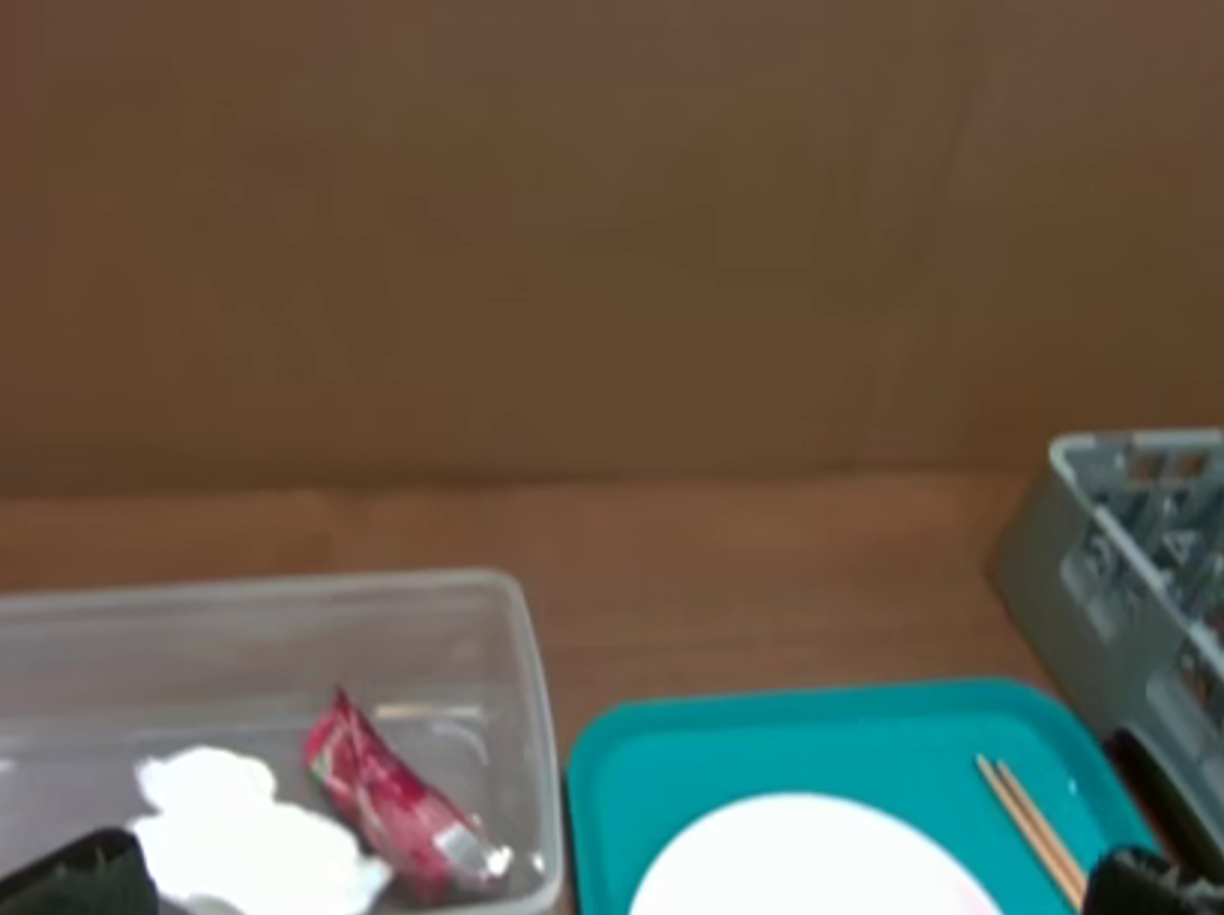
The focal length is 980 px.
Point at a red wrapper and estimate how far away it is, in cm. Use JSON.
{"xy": [429, 838], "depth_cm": 46.7}
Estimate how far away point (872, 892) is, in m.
0.480
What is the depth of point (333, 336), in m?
0.612
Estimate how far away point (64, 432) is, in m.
0.631
